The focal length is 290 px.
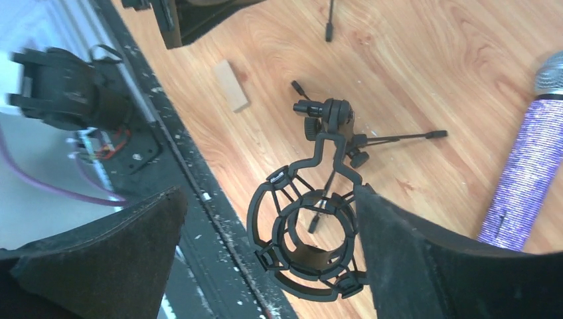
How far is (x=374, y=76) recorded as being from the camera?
1.192ft

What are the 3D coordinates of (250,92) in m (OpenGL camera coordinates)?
(-0.040, 0.094, -0.407)

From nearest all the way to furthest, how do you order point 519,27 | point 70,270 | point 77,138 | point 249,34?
point 70,270, point 519,27, point 249,34, point 77,138

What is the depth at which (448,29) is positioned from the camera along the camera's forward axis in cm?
34.5

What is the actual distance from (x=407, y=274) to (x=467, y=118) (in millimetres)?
318

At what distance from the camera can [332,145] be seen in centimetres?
37.0

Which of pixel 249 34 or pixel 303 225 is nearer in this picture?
pixel 303 225

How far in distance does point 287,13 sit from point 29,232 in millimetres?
542

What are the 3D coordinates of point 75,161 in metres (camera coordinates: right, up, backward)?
(-0.343, -0.007, -0.476)

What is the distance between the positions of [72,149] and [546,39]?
68.1 centimetres

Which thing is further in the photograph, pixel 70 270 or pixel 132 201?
pixel 132 201

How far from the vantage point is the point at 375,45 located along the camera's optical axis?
1.203 ft

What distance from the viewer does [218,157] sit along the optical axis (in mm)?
412

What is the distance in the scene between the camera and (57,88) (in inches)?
12.78

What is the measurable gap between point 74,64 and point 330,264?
1.201 ft

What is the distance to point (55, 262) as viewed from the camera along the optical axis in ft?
0.207

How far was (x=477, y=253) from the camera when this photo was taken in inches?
2.30
